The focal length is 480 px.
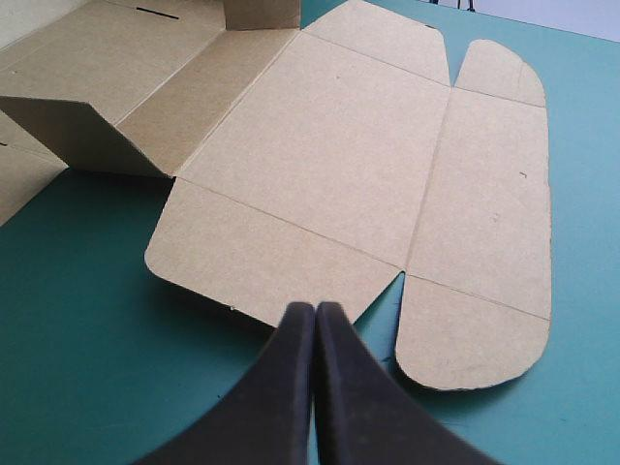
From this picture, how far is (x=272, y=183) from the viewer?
386mm

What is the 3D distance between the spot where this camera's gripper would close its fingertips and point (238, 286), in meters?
0.20

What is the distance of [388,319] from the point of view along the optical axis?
0.31 meters

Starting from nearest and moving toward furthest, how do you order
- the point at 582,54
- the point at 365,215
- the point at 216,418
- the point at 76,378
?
the point at 216,418 < the point at 76,378 < the point at 365,215 < the point at 582,54

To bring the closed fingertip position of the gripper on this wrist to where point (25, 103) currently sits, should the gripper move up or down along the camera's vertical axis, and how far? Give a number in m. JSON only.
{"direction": "up", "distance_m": 0.100}

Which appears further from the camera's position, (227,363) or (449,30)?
(449,30)

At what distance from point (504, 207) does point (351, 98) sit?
0.626 ft

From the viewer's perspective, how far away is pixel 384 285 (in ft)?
1.07

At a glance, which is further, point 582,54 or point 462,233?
point 582,54

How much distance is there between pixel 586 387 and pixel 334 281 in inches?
6.42

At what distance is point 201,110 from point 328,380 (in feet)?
1.32

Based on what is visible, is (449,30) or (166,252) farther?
(449,30)

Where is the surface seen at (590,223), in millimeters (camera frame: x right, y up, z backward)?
(226, -11, -389)

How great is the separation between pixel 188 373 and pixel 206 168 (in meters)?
0.17

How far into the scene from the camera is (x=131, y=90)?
471 millimetres

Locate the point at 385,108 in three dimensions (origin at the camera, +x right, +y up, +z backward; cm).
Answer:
(7.7, 10.2, -48.4)

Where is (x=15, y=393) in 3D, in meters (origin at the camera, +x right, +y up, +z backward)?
(-0.159, -0.100, -0.262)

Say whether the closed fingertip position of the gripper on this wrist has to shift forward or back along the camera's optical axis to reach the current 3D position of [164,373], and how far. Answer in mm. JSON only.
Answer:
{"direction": "forward", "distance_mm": 154}

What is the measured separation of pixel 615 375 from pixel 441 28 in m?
0.47

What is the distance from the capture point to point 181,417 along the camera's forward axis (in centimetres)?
26.0

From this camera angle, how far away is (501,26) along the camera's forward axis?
25.38 inches

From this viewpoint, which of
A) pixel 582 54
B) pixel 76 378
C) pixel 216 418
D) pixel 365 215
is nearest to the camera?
pixel 216 418

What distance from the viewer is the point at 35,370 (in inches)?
10.72

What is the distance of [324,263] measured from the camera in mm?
331

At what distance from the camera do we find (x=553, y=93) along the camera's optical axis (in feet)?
1.74

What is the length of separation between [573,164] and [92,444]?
0.43 metres

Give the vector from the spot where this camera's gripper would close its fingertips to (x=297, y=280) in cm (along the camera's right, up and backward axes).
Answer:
(-0.9, -1.5, -19.7)
